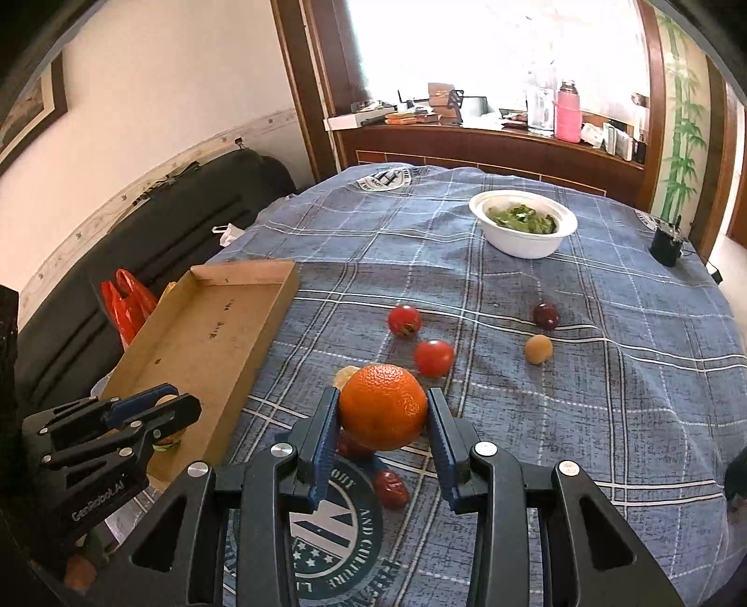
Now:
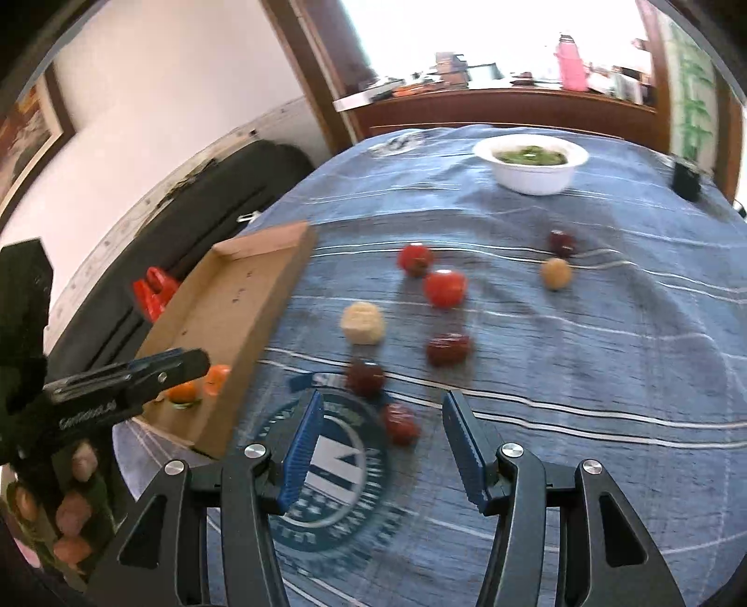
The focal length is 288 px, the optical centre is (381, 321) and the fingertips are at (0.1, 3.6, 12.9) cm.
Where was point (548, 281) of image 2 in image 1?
[530, 355]
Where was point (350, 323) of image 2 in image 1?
[338, 383]
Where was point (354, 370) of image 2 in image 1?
[343, 433]
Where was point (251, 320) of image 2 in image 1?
[232, 363]
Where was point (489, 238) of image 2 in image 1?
[476, 303]
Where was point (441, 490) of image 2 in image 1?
[429, 546]
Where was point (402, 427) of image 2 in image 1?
[392, 491]
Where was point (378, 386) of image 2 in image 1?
[368, 451]
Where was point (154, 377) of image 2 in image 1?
[150, 434]
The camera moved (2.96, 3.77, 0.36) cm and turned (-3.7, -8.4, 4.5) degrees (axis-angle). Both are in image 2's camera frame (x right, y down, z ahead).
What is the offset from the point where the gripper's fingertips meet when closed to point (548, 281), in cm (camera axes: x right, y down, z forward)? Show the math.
Same point in image 1: (530, 355)
Lens distortion: too large to triangulate
Depth ≈ 20.5 cm
Right of the camera ≈ 13.7 cm
Down from the camera ≈ -3.2 cm
From the fingertips = (right, down, depth) - fingertips = (13.7, -3.2, 20.5) - (0.1, 3.6, 12.9) = (13.6, -6.8, 7.6) cm
Between the fingers? no
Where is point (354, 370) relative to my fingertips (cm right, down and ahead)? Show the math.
Same point in image 1: (343, 433)
Lens distortion: too large to triangulate
Depth ≈ 19.9 cm
Right of the camera = (x - centre x) * depth / focal length = (354 - 381) * 19.9 / 288 = -1.9 cm
Down from the camera = (y - centre y) * depth / focal length = (370 - 321) * 19.9 / 288 = 3.4 cm
From the fingertips = (right, down, depth) - fingertips = (-1.9, 3.4, 19.9) - (0.1, 3.6, 12.9) = (-2.0, -0.2, 7.0) cm
Between the fingers? no
